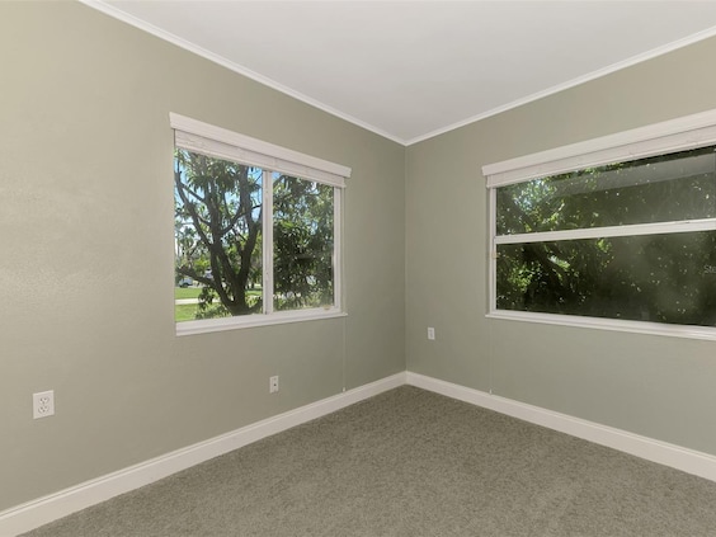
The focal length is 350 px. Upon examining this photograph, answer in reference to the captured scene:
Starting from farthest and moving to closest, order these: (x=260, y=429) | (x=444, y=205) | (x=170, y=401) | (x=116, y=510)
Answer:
(x=444, y=205)
(x=260, y=429)
(x=170, y=401)
(x=116, y=510)

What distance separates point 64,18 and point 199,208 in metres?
1.10

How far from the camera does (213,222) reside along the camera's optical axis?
2.30 meters

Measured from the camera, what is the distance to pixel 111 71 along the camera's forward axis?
1778mm

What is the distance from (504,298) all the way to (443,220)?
0.90 metres

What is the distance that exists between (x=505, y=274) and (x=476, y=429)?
1.29m

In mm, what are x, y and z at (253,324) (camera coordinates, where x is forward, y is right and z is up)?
(2409, -744, -394)

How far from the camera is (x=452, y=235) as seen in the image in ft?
10.8

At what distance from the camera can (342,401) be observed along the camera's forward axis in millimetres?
2994

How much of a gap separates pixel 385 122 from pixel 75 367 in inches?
114

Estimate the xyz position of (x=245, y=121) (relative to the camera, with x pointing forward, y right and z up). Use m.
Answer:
(2.35, -0.78, 1.01)

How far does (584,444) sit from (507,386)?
2.07 feet

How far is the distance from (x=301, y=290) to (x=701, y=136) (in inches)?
109

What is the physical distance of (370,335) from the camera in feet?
10.8

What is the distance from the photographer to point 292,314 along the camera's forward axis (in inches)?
108

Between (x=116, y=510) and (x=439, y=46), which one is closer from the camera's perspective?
(x=116, y=510)

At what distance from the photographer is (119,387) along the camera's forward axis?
1813 mm

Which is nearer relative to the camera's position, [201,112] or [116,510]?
[116,510]

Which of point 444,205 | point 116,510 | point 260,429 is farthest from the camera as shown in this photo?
point 444,205

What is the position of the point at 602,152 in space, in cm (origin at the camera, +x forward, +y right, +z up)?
(248, 168, 80)

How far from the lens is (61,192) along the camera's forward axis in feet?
5.32

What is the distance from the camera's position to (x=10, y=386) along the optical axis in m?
1.50

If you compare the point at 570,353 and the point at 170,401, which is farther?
the point at 570,353
